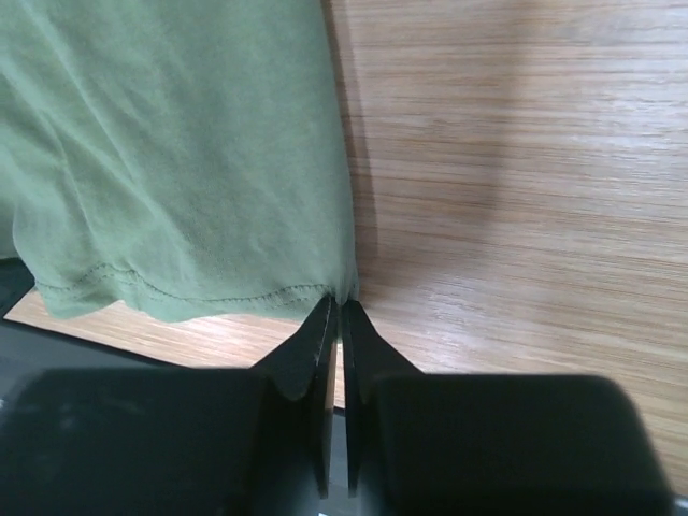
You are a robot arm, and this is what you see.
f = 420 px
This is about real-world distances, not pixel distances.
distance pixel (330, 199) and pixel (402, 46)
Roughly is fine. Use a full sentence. Measured point to point, pixel (330, 199) and pixel (402, 46) are 4 cm apart.
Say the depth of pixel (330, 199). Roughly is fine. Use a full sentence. Pixel (330, 199) appears at a camera distance of 12 cm.
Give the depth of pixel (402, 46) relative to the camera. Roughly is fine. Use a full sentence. The range from the camera to pixel (402, 46) is 10 cm.
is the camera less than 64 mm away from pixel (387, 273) No.
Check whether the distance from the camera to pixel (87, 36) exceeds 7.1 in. No.
